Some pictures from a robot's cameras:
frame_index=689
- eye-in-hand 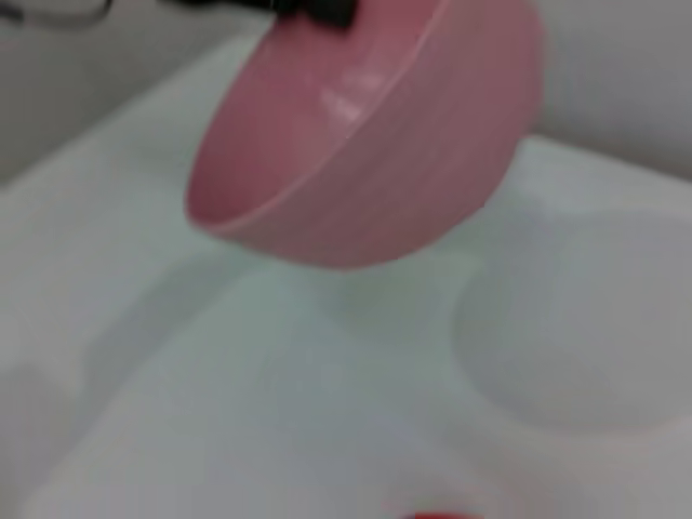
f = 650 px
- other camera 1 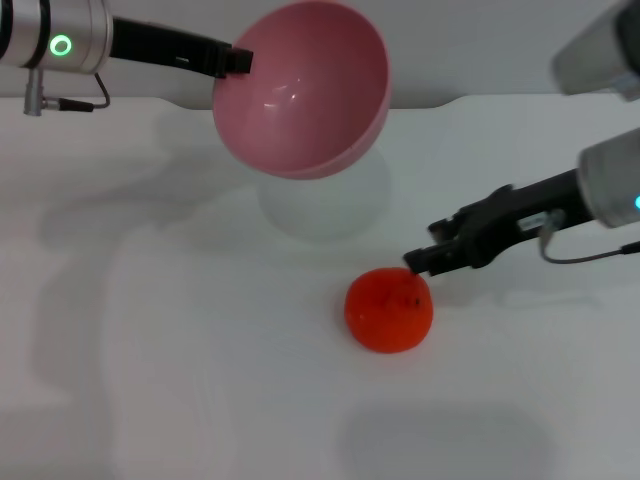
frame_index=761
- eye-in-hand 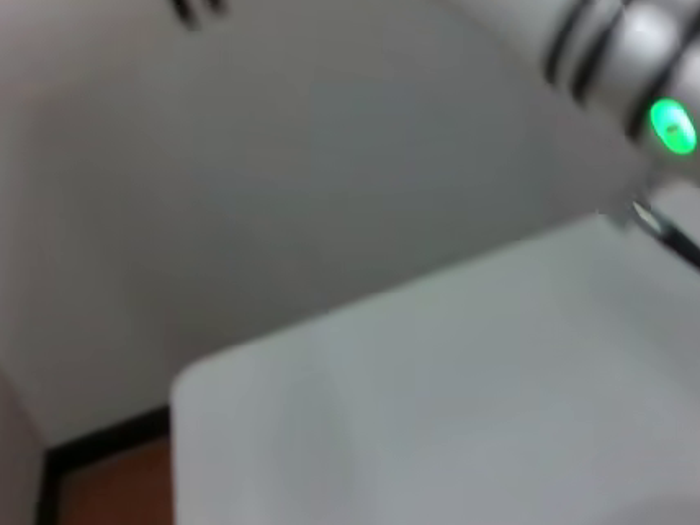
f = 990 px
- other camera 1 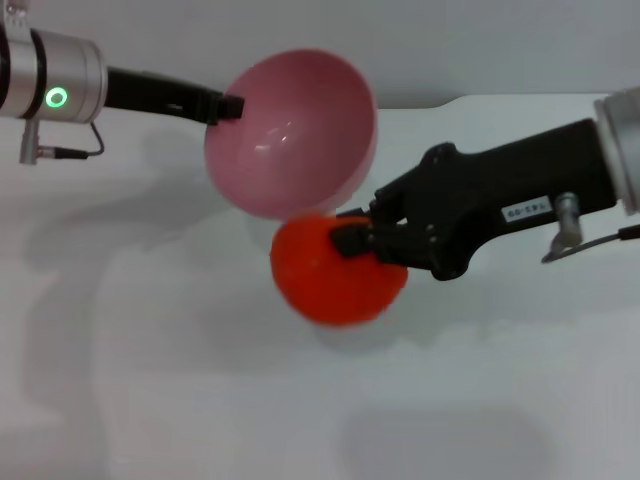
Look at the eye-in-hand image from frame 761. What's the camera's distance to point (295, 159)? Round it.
That's 161 cm.

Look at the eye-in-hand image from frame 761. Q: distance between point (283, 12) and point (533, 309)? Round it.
~86 cm

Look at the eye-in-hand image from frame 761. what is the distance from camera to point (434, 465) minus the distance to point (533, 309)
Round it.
I'd say -11 cm.

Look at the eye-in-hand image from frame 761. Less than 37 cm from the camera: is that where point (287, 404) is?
No

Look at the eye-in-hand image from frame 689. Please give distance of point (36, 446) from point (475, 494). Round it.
That's roughly 31 cm.

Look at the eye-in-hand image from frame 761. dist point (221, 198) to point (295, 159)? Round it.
~14 cm

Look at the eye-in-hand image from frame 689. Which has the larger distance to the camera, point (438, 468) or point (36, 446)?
Point (36, 446) is the farther one.

